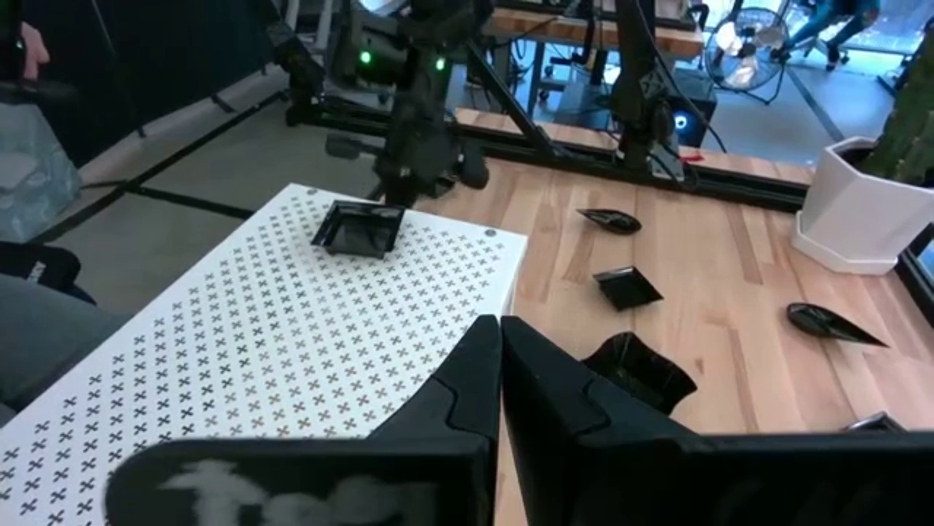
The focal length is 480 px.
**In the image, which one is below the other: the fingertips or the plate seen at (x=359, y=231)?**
the fingertips

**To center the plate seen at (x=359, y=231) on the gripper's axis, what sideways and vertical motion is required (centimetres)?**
9.6cm to the left, then 5.7cm down

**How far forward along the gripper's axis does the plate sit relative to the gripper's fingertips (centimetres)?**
26.8cm

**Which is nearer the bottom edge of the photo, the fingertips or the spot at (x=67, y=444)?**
the spot at (x=67, y=444)

